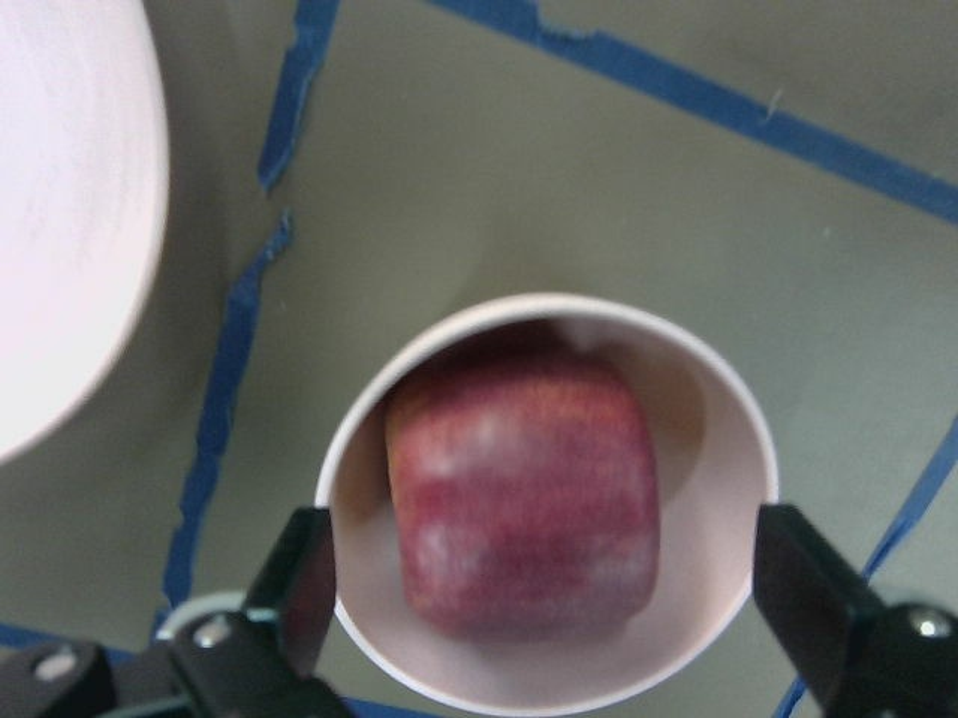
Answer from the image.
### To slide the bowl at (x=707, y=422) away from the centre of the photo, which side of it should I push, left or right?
Left.

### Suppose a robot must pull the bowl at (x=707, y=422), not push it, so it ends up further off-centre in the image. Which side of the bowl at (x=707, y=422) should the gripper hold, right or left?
Right.

